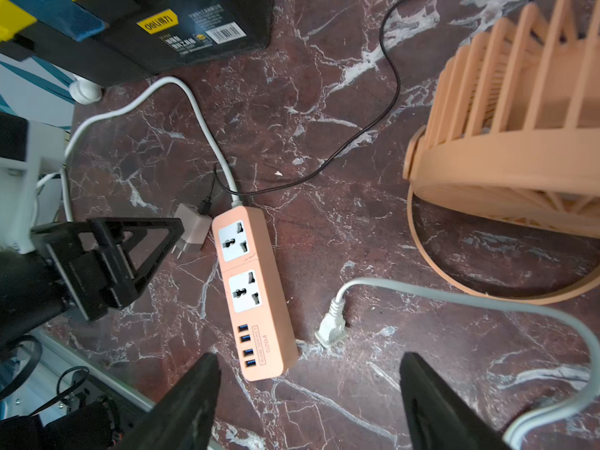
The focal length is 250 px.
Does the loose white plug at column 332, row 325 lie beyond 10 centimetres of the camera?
yep
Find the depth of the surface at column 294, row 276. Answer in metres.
~0.268 metres
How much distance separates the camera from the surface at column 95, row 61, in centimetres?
~35.5 centimetres
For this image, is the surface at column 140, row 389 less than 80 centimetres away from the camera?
yep
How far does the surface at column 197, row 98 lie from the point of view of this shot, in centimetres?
~34.8 centimetres
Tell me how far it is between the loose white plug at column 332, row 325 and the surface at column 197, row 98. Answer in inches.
~12.7 inches
